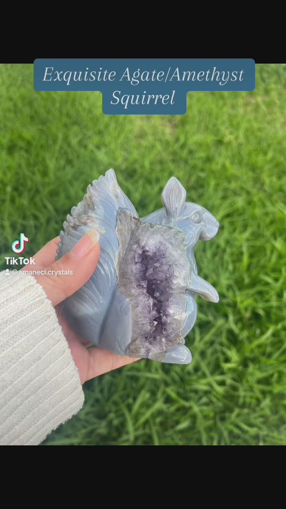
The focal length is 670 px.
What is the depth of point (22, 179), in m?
0.57
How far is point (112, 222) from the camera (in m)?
0.48
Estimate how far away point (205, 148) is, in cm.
59.9
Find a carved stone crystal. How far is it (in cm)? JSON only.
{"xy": [139, 271], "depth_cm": 48.6}
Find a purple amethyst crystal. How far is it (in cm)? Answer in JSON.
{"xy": [152, 283], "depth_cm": 48.7}
